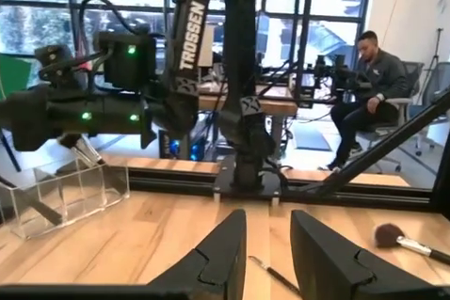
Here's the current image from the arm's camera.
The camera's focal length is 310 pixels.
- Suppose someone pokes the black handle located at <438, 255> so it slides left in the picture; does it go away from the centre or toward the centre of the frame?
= toward the centre
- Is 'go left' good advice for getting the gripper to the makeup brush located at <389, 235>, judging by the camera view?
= no
